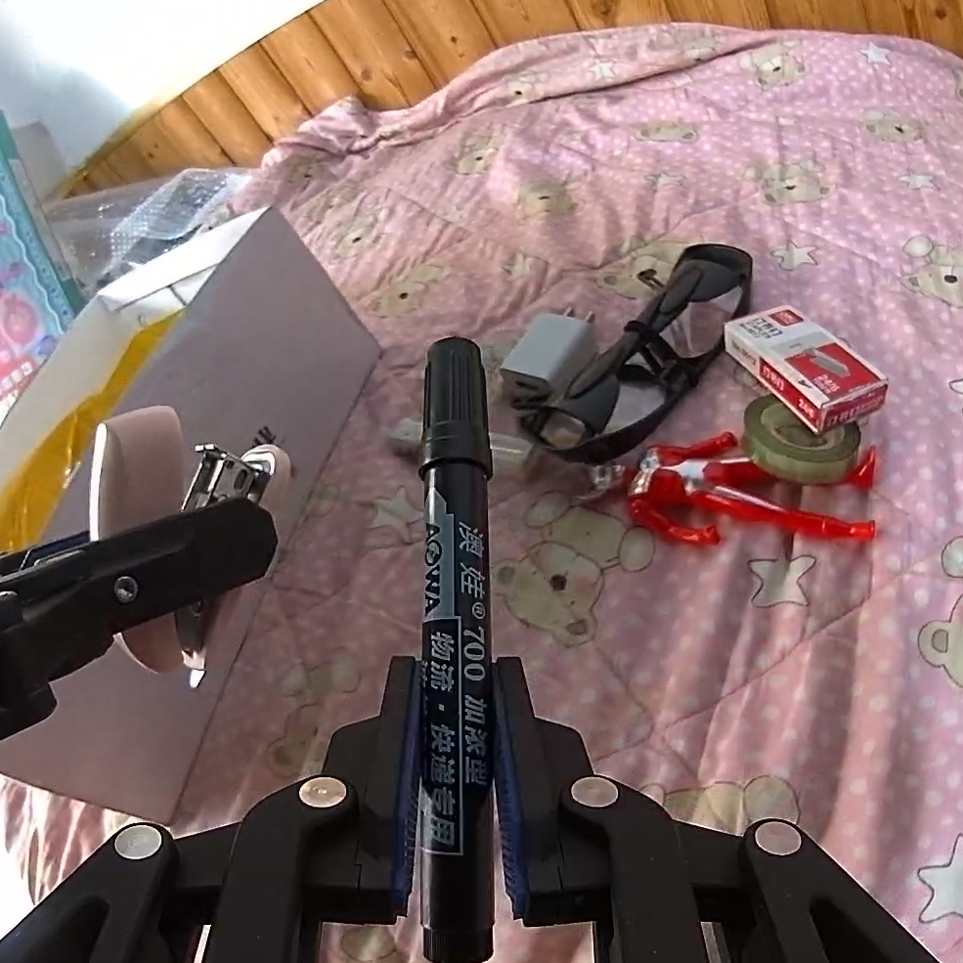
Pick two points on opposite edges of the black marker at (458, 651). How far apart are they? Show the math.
Actual size ≈ 1.3 cm
Endpoints: (422, 651), (490, 651)
Size in pixels = 490 - 422 = 68 px
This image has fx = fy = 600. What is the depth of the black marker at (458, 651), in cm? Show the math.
Distance from the camera = focal length · actual size / size in pixels = 600 · 1.3 / 68 = 11.5 cm
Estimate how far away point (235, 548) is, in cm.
12.3
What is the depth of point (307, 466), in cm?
32.7
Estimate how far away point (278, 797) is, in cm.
7.7
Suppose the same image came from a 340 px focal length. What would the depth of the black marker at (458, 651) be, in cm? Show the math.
Distance from the camera = focal length · actual size / size in pixels = 340 · 1.3 / 68 = 6.5 cm
